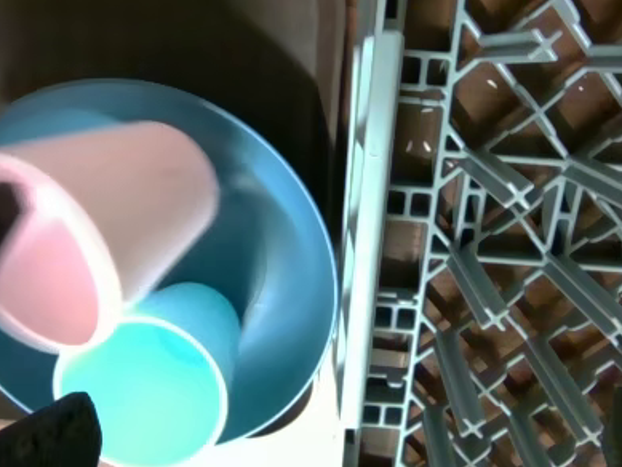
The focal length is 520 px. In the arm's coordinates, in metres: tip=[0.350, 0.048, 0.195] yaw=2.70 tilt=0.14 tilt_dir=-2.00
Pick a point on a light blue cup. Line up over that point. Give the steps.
Light blue cup: pixel (154, 375)
Going straight down, the gripper lands at: (341, 225)
Error right in the picture ≈ -0.096 m
Error up in the picture ≈ -0.081 m
Picture right, in the arm's axes = (cos(yaw), sin(yaw)) = (cos(2.70), sin(2.70)) = (-0.904, 0.427)
Picture up, in the arm's axes = (-sin(yaw), cos(yaw)) = (-0.427, -0.904)
Move = error right × picture right + error up × picture up = -0.096 × (-0.904, 0.427) + (-0.081) × (-0.427, -0.904) = (0.121, 0.032) m
Target = tip + move = (0.350, 0.048) + (0.121, 0.032) = (0.471, 0.080) m
Distance to move = √(0.121² + 0.032²) = 0.125 m
Lined up to begin with (within 0.02 m)? 0.125 ≥ 0.02, so no
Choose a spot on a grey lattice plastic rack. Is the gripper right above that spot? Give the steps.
Grey lattice plastic rack: pixel (602, 99)
Going straight down, the gripper lands at: (341, 225)
Error right in the picture ≈ 0.134 m
Error up in the picture ≈ 0.057 m
Picture right, in the arm's axes = (cos(yaw), sin(yaw)) = (cos(2.70), sin(2.70)) = (-0.904, 0.427)
Picture up, in the arm's axes = (-sin(yaw), cos(yaw)) = (-0.427, -0.904)
Move = error right × picture right + error up × picture up = 0.134 × (-0.904, 0.427) + 0.057 × (-0.427, -0.904) = (-0.145, 0.006) m
Target = tip + move = (0.350, 0.048) + (-0.145, 0.006) = (0.205, 0.054) m
Distance to move = √((-0.145)² + 0.006²) = 0.145 m
Lined up (within 0.02 m)? 0.145 ≥ 0.02, so no
